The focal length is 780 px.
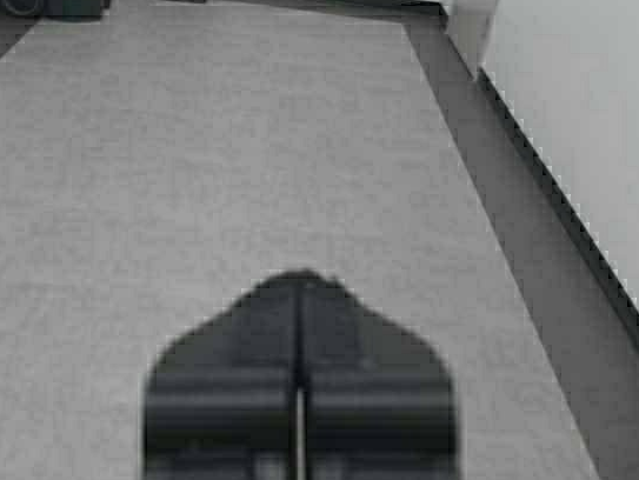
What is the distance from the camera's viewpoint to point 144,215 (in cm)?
236.7

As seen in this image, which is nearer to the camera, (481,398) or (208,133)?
(481,398)

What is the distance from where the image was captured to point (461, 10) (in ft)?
13.863

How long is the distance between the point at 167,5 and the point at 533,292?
273.7cm

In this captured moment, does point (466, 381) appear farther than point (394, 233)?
No

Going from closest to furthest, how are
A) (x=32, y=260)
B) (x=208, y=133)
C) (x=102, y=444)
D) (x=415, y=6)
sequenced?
(x=102, y=444)
(x=32, y=260)
(x=208, y=133)
(x=415, y=6)

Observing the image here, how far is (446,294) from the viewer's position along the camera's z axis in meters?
2.223

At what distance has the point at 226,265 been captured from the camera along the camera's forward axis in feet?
7.237

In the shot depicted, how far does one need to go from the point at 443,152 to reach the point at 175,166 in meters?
1.036

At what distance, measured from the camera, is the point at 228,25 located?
4040 mm

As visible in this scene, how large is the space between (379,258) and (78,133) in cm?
119.1

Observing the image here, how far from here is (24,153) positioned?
102.05 inches

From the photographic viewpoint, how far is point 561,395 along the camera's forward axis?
1920 millimetres

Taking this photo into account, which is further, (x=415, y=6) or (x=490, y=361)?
(x=415, y=6)

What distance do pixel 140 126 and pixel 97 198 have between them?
1.821 ft

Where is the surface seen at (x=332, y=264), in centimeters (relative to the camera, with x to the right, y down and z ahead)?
(3.7, 7.0, 228.6)

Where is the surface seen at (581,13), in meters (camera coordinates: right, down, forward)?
(0.884, -0.764, 2.699)

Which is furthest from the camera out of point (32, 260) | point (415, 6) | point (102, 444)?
point (415, 6)

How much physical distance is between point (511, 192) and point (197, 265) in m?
1.235

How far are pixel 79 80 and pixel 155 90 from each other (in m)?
0.305

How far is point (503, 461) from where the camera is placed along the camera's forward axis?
5.592 ft

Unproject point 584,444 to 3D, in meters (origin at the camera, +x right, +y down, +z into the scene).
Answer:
(0.601, 0.465, 1.787)

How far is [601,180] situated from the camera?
7.930 feet
